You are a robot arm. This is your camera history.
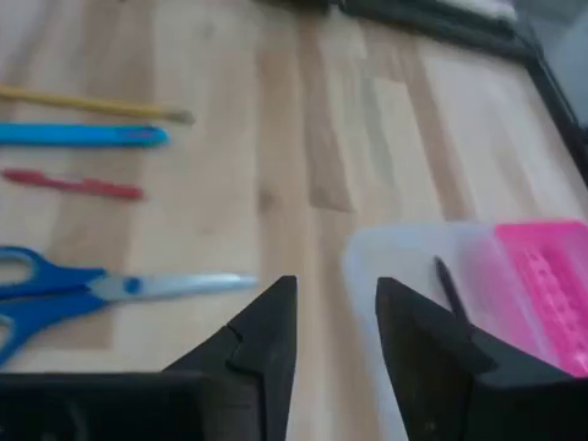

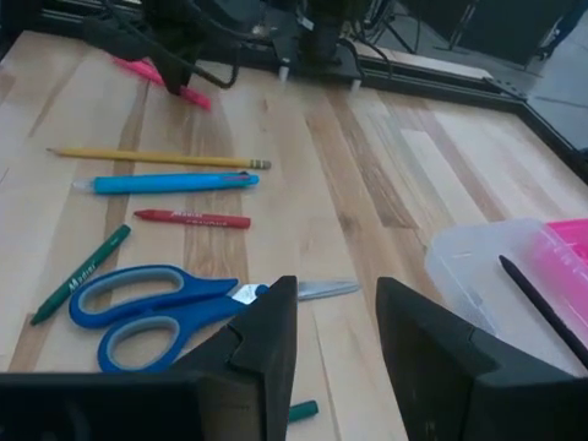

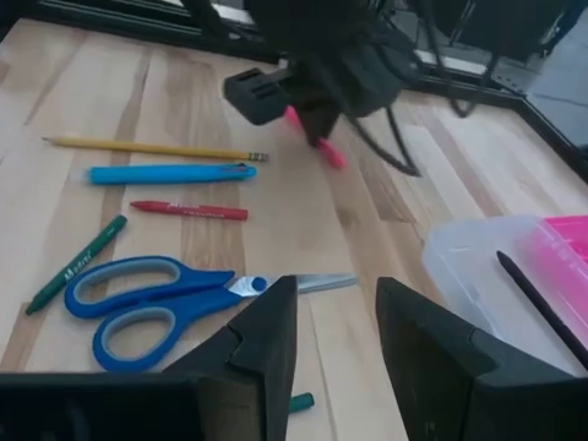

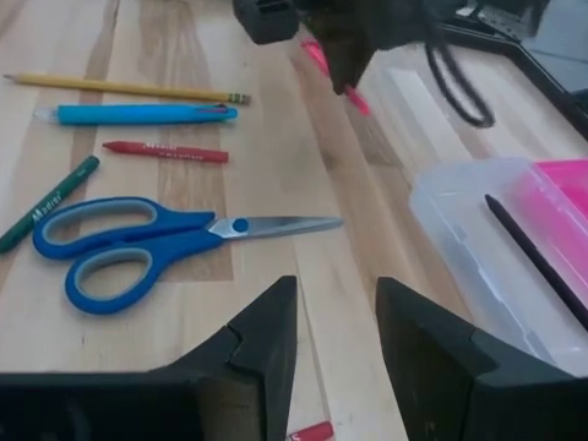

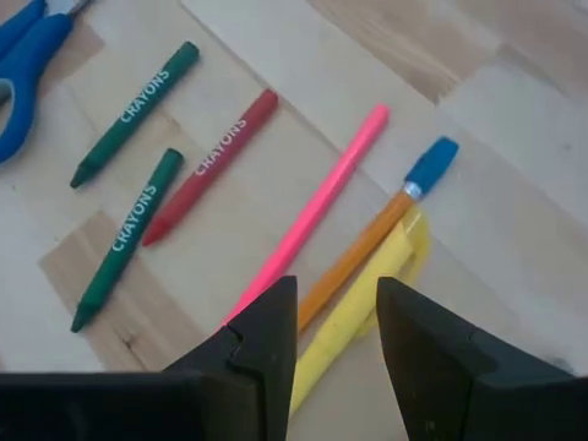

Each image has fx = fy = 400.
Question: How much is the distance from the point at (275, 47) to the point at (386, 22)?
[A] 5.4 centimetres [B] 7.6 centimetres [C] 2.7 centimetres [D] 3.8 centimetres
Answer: [A]

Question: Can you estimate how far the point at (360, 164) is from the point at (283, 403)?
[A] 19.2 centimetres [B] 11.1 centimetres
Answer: [B]

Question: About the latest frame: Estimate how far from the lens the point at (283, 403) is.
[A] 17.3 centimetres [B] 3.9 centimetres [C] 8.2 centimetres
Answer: [C]

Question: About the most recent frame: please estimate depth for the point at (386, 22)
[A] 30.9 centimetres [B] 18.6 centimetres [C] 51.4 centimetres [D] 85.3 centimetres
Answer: [B]

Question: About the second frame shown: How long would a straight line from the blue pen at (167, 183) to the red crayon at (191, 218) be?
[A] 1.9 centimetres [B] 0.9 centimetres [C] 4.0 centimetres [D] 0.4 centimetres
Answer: [C]

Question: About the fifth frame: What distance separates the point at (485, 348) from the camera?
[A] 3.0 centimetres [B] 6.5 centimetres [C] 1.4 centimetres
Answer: [B]

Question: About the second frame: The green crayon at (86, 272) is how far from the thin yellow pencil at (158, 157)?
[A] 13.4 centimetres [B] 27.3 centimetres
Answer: [A]

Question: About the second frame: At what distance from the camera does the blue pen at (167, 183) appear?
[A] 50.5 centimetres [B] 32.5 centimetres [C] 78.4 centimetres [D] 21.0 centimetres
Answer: [B]

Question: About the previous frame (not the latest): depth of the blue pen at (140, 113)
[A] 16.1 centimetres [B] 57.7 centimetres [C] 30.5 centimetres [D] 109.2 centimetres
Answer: [C]

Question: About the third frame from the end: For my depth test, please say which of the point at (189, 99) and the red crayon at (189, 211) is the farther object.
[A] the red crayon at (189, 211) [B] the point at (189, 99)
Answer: [B]

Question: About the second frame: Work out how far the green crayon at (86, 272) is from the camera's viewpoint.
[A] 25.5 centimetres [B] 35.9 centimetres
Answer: [A]

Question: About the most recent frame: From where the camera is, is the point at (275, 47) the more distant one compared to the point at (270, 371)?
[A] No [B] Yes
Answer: [B]

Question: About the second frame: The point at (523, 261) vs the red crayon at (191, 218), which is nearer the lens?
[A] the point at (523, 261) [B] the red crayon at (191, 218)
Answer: [B]

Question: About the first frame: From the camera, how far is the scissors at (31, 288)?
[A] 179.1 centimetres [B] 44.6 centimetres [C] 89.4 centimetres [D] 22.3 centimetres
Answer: [D]

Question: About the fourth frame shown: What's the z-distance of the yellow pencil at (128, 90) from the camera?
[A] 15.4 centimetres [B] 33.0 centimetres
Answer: [B]

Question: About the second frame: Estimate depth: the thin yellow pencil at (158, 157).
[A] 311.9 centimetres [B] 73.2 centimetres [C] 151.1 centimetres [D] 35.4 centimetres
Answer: [D]

